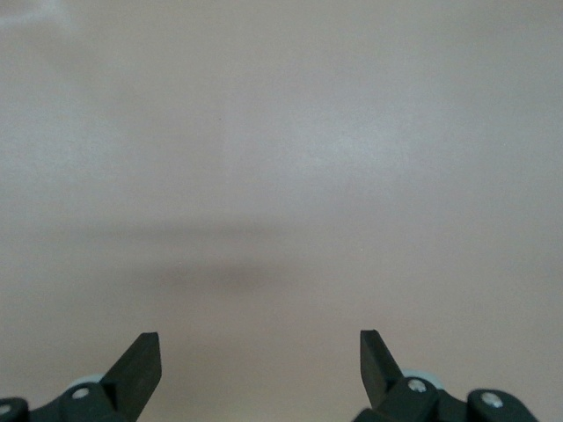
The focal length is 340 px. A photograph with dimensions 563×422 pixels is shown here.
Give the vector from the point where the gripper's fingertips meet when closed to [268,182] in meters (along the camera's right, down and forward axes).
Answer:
(-0.017, -0.115, 0.464)

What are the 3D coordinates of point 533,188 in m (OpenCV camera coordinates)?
(0.455, -0.043, 0.614)

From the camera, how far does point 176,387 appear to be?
2.203ft

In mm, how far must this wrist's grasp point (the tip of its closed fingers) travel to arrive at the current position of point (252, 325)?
522

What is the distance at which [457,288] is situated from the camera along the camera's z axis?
2.093 ft

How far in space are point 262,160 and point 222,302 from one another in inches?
11.13

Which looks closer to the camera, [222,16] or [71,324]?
[222,16]

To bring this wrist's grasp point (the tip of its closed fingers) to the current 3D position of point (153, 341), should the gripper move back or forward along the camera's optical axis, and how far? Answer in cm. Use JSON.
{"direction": "back", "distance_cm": 1.9}

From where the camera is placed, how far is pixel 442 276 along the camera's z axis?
2.087ft

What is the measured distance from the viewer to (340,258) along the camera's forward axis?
2.092 ft

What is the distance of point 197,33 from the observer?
1.976 ft

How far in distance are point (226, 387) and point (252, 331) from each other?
0.127m

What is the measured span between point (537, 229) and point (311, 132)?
17.82 inches

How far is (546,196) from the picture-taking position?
0.614m

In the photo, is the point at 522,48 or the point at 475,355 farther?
the point at 475,355

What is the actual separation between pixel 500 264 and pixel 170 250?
62.1cm

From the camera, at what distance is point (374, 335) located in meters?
0.142

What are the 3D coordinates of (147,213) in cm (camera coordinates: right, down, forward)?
(-25.7, 0.1, 64.0)

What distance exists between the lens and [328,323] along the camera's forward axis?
2.139ft

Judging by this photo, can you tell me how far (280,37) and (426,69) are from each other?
0.264m

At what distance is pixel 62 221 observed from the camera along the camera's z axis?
646 mm

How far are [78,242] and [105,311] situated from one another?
0.475 feet

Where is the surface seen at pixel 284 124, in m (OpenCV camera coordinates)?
(0.002, -0.159, 0.614)

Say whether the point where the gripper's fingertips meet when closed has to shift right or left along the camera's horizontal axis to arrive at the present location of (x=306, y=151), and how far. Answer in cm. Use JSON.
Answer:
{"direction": "right", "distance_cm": 5.2}
